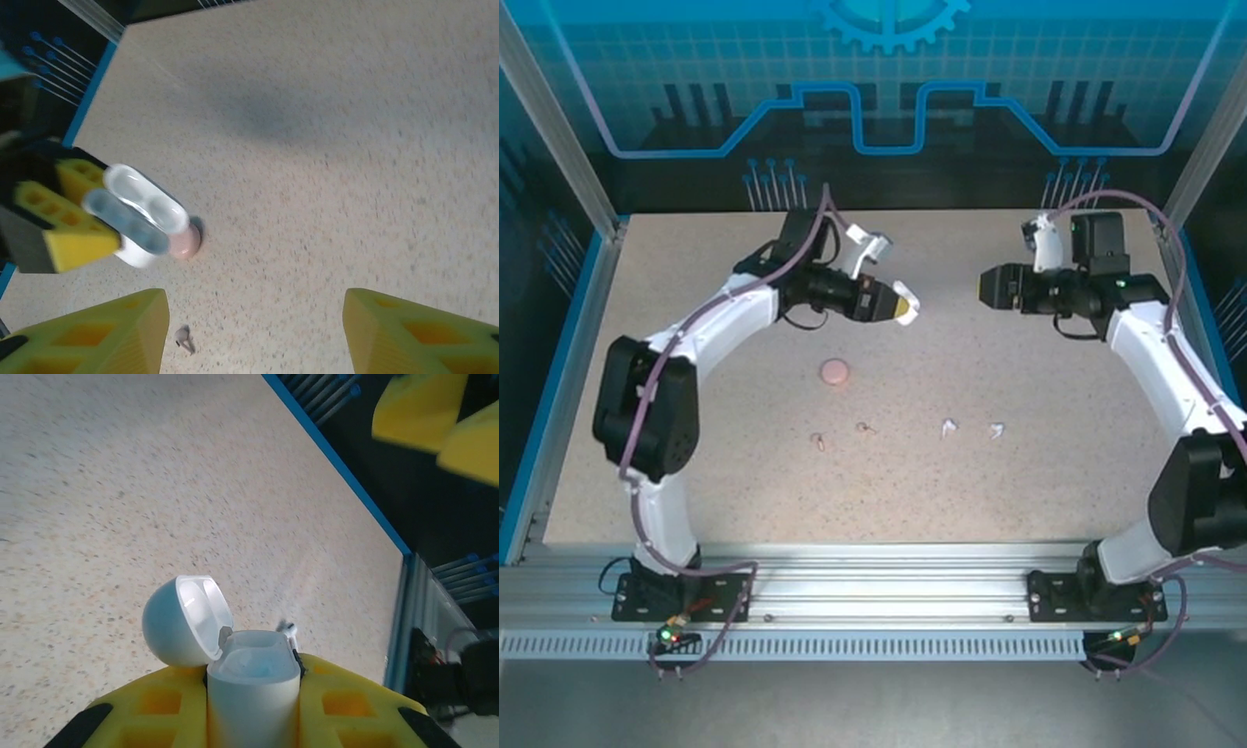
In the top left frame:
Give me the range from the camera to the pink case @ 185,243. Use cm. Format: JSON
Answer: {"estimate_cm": 39.1}
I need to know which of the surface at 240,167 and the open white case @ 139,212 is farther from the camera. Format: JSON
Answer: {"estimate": "surface at 240,167"}
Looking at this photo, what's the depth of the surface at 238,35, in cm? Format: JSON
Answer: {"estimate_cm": 49.6}
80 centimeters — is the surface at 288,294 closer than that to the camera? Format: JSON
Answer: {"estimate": true}
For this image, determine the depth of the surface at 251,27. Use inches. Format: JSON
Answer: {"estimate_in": 19.1}
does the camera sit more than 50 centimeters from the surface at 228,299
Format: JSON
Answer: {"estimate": false}
